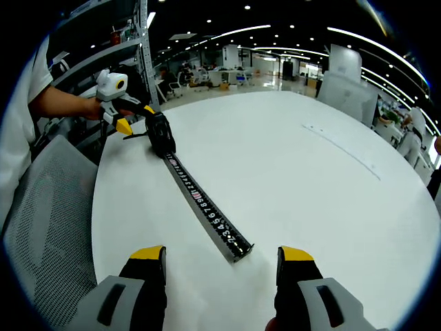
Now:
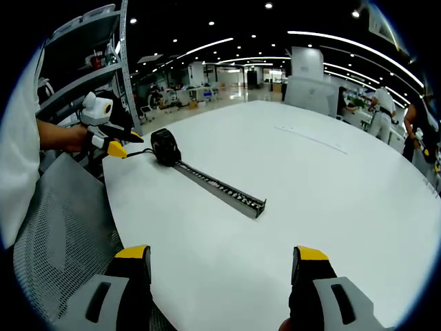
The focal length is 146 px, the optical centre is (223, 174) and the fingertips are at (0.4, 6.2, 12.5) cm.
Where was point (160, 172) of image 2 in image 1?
[148, 161]
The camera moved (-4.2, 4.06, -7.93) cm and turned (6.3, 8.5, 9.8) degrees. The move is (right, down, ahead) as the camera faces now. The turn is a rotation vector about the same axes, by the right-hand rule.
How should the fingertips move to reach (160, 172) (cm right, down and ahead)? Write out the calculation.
In image 1: (148, 161)
Lens distortion: too large to triangulate
Estimated depth ≈ 32.6 cm
Right of the camera ≈ -14.9 cm
Down from the camera ≈ -0.5 cm
Offset = (right, down, depth) - fingertips = (-14.9, -0.5, 32.6) - (0.4, 6.2, 12.5) = (-15.3, -6.7, 20.1) cm
Between the fingers? no
